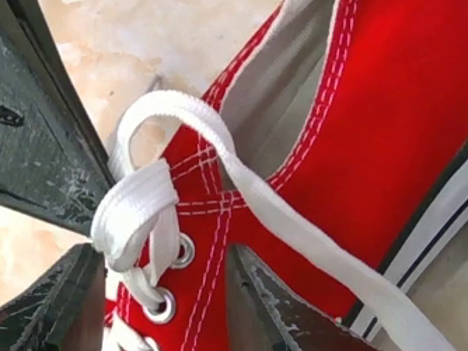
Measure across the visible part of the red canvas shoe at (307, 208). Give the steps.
True span ≈ 9.2 cm
Opposite edges: (113, 159), (444, 243)
Span in the image = √((444 − 113)² + (243 − 159)²) = 341 px
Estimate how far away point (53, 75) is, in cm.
15.2
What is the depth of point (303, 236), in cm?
14.5
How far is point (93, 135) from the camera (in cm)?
15.7
